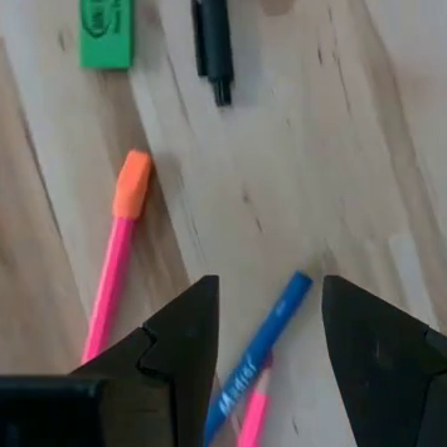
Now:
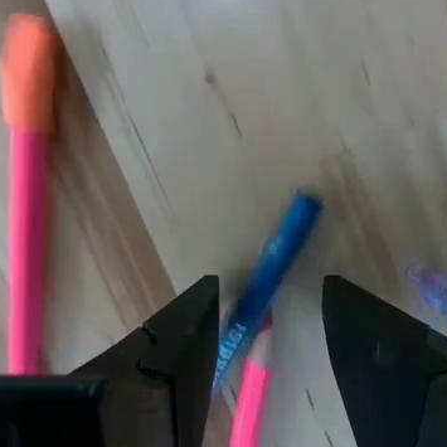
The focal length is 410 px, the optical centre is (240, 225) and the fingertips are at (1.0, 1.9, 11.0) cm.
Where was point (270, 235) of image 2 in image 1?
[277, 301]
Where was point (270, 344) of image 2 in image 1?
[269, 379]
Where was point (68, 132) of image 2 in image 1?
[148, 221]
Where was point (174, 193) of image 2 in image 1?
[214, 269]
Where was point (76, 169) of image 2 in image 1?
[149, 246]
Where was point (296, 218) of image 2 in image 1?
[295, 290]
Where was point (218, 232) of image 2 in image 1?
[241, 297]
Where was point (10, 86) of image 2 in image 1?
[120, 193]
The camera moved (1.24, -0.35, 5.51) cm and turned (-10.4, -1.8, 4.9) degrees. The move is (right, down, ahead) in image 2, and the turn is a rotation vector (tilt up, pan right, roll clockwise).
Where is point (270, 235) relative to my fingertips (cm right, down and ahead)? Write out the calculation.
Match in image 1: (277, 301)
Lens distortion: small
Corrected for the turn = (277, 301) rotated by (10.4, 1.8, -4.9) degrees = (292, 222)
Disparity in x = 292 - 270 = 22 px
Pixels from centre = 292 - 240 = 52 px
Depth = (focal length * move right - pixels from centre * move ahead) / disparity = (410 * 1.24 - 52 * 5.51) / 22 = (508.4 - 286.52) / 22 = 221.88 / 22 = 10.1 cm
Right of the camera = (x - centre x) * depth / focal length = (270 - 240) * 10.1 / 410 = 0.7 cm
Down from the camera = (y - centre y) * depth / focal length = (235 - 225) * 10.1 / 410 = 0.2 cm
From the fingertips = (right, down, depth) - fingertips = (0.7, 0.2, 10.1) - (1.0, 1.9, 11.0) = (-0.3, -1.7, -0.9) cm
Would the fingertips close on that exact spot? no
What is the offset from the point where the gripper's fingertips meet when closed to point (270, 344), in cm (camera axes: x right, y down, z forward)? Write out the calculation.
Match in image 1: (269, 379)
Lens distortion: small
Corrected for the turn = (269, 379) rotated by (10.4, 1.8, -4.9) degrees = (290, 296)
Disparity in y = 296 - 344 = -48 px
Pixels from centre = 296 - 225 = 71 px
Depth = (focal length * move down - pixels from centre * move ahead) / disparity = (410 * (-0.35) - 71 * 5.51) / (-48) = (-143.5 - 391.21) / (-48) = -534.71 / (-48) = 11.1 cm
Right of the camera = (x - centre x) * depth / focal length = (270 - 240) * 11.1 / 410 = 0.8 cm
Down from the camera = (y - centre y) * depth / focal length = (344 - 225) * 11.1 / 410 = 3.2 cm
From the fingertips = (right, down, depth) - fingertips = (0.8, 3.2, 11.1) - (1.0, 1.9, 11.0) = (-0.2, 1.3, 0.1) cm
Would the fingertips close on that exact spot? maybe
